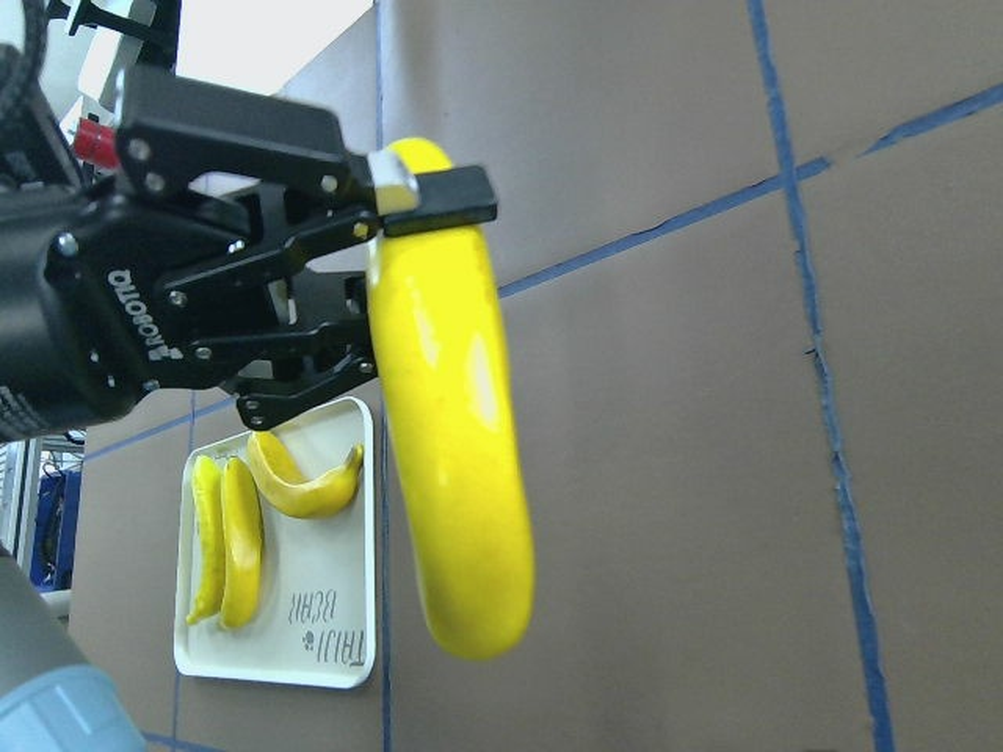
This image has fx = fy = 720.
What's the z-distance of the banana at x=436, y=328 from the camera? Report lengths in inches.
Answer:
8.8
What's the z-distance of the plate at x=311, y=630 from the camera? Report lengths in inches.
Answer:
27.8
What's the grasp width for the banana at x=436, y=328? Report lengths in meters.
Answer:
0.038
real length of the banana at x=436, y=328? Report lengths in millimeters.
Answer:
135
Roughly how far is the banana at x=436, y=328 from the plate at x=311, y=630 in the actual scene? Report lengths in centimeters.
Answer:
57.6
